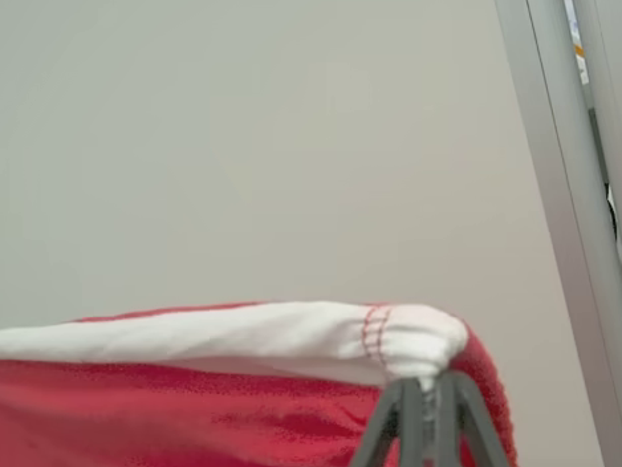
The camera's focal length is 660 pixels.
Q: Find the distance between the aluminium post at pixel (596, 206) and the camera. Use metres. Round it.
A: 0.38 m.
Q: What's the length of the vector from the aluminium post at pixel (596, 206) to the spot at pixel (561, 311)? Use metres. Round it.
A: 0.07 m.
Q: The spot at pixel (439, 210) or the spot at pixel (620, 28), which one's closer?
A: The spot at pixel (620, 28).
Q: What distance is the spot at pixel (561, 311) from the camera at? Use metres. Round it.
A: 0.40 m.
Q: Could you tell me how far apart the spot at pixel (252, 149) and the spot at pixel (102, 150) really are? Use metres. Round it.
A: 0.17 m.
Q: Who's closer to the camera, the spot at pixel (102, 150) or the spot at pixel (444, 63)?
A: The spot at pixel (444, 63).
